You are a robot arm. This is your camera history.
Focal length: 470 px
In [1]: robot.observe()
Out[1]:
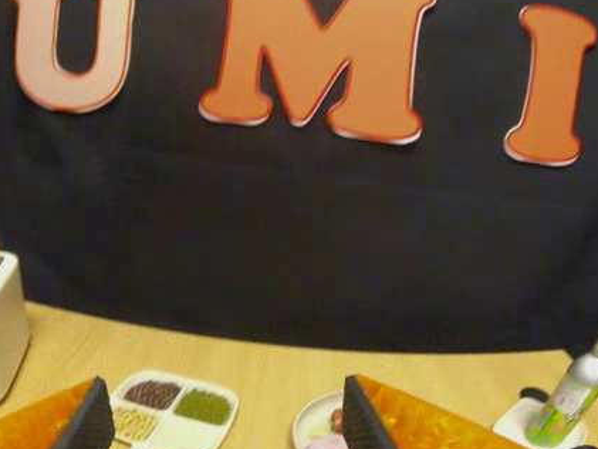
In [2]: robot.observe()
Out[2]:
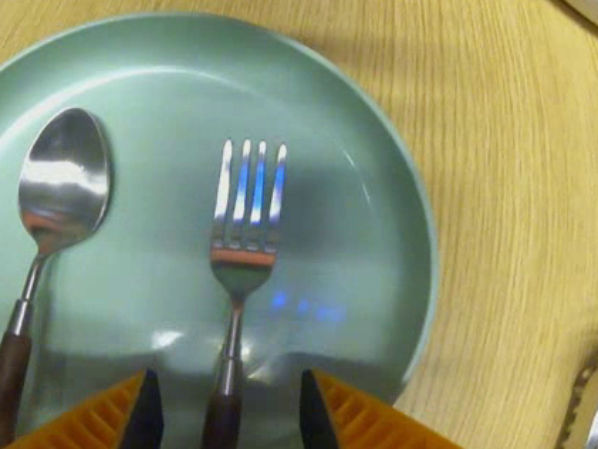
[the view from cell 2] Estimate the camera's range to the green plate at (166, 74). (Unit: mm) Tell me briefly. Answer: Its depth is about 179 mm.
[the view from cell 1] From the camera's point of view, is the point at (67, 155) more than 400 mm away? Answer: Yes
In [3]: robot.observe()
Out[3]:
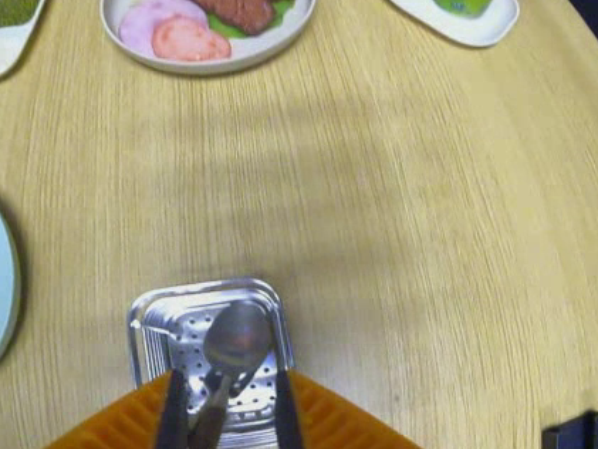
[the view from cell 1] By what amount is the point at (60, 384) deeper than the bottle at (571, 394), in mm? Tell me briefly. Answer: The point at (60, 384) is farther by 91 mm.
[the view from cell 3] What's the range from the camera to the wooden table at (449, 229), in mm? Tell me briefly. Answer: That's 324 mm.
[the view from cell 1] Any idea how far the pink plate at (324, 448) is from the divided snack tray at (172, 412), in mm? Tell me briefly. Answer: Looks like 194 mm.
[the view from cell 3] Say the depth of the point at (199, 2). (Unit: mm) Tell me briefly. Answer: Looks like 367 mm.
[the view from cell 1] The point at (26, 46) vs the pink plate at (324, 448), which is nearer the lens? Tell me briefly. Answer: The pink plate at (324, 448), I think.
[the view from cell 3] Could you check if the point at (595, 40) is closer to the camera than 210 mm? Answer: No
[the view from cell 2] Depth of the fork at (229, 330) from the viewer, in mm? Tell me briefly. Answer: Somewhere near 161 mm.
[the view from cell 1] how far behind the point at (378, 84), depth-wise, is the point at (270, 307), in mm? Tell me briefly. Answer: Just about 149 mm.
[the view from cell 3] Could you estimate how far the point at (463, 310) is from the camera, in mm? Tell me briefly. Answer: It's 306 mm away.
